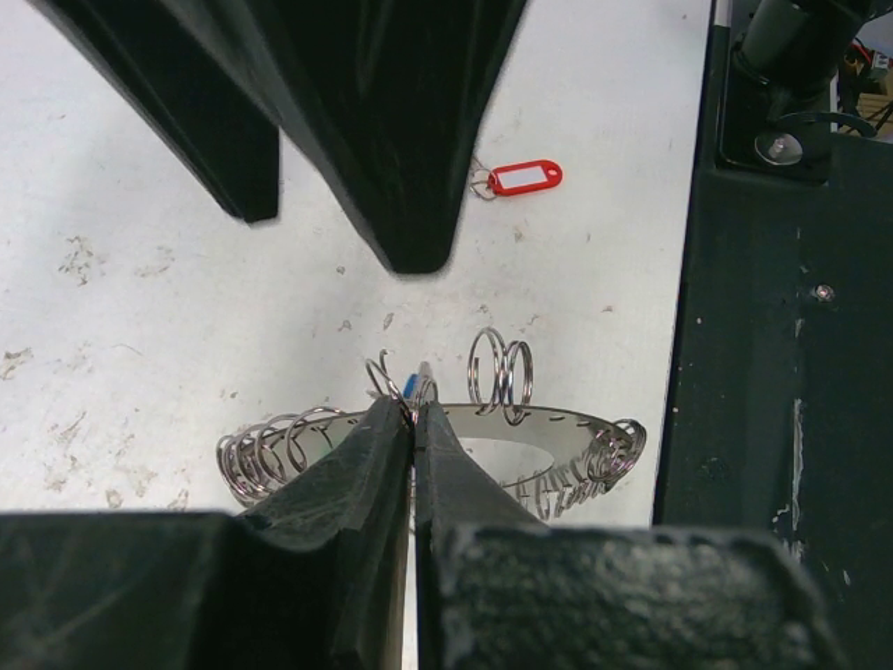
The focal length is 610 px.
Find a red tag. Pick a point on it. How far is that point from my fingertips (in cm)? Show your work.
Where the fingertips would meet: at (411, 411), depth: about 14.9 cm
Red tag: at (536, 175), depth: about 38.5 cm
Forward = object depth - fingertip depth = 38.5 - 14.9 = 23.6 cm
Right of the fingertips: about 7.2 cm
Down from the fingertips: about -12.4 cm
Distance = sqrt(forward^2 + right^2 + down^2) = sqrt(23.6^2 + 7.2^2 + (-12.4)^2) = 27.6 cm
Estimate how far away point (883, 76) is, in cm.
43.0
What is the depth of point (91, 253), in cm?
36.5
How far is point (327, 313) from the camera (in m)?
0.345
